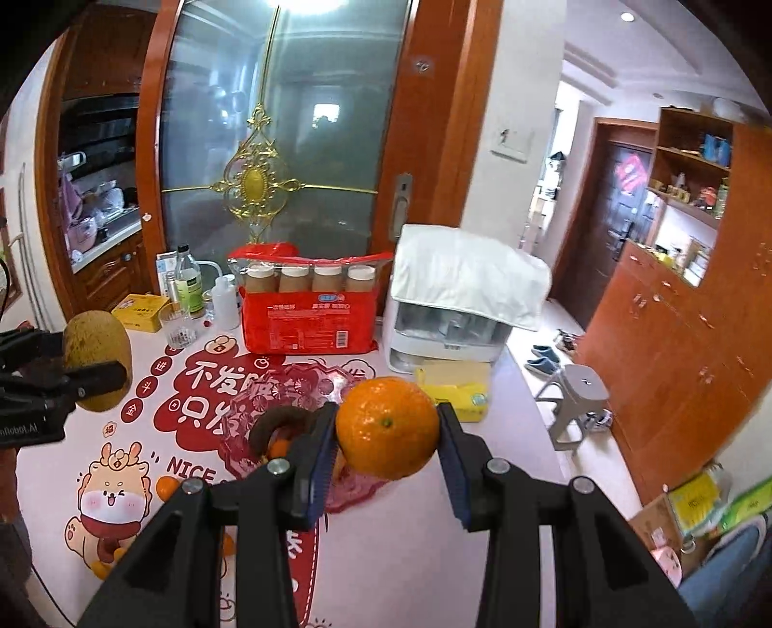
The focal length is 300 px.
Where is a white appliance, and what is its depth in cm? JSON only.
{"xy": [459, 291], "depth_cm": 47.2}
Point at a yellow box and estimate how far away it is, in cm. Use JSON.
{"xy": [138, 310], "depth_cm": 56.1}
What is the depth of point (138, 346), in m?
0.53
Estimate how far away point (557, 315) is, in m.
2.56
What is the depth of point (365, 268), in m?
0.57
